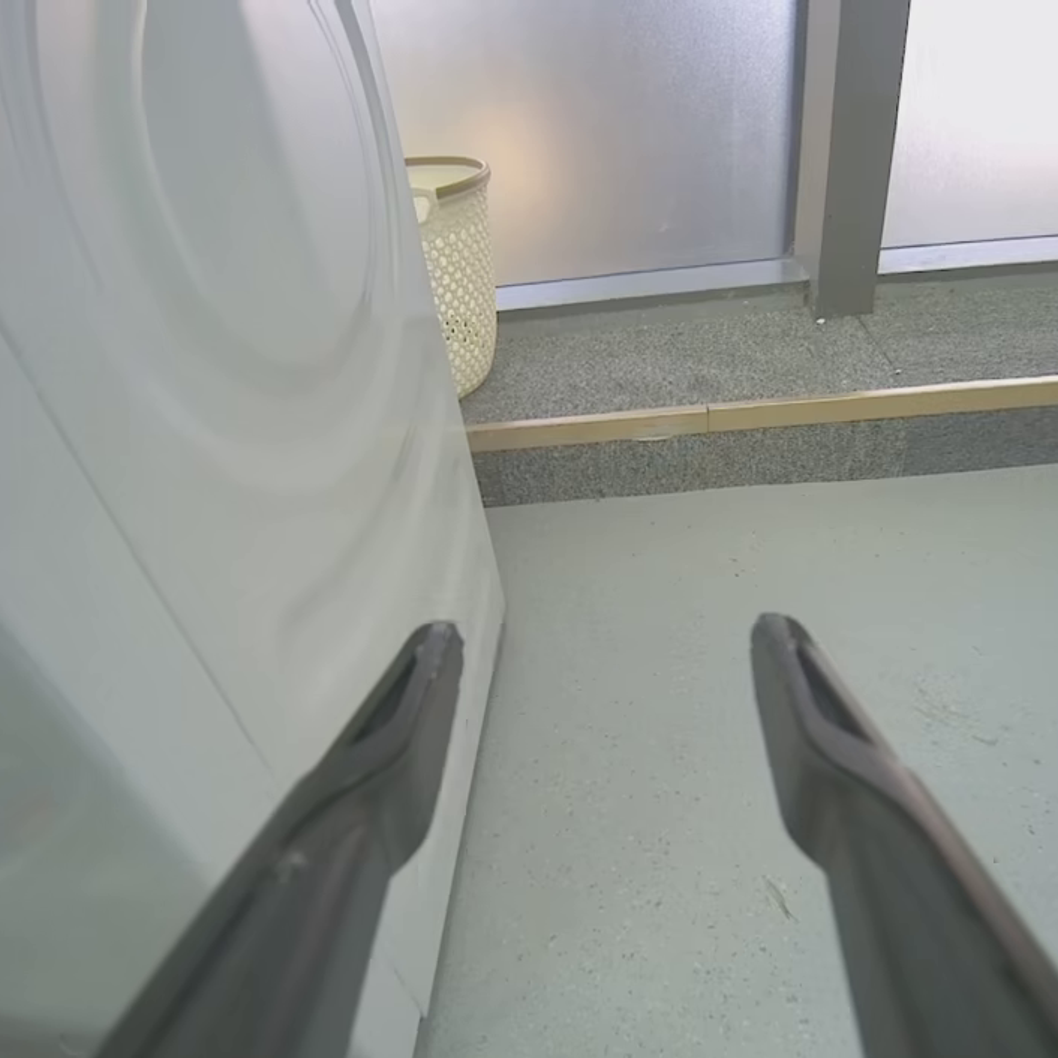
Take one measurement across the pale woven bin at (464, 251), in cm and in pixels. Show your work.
Actual size: about 26.2 cm
Edge pixels: (445, 156), (489, 370)
Apparent size = sqrt((489 - 445)^2 + (370 - 156)^2) = 218 px
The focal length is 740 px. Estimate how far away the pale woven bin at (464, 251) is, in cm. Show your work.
Depth = focal length * actual size / apparent size = 740 * 26.2 / 218 = 88.9 cm
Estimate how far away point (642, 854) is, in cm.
57.9
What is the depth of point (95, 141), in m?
0.226
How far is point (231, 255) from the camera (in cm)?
30.1
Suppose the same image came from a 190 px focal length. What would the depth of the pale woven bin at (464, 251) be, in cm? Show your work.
Depth = focal length * actual size / apparent size = 190 * 26.2 / 218 = 22.8 cm
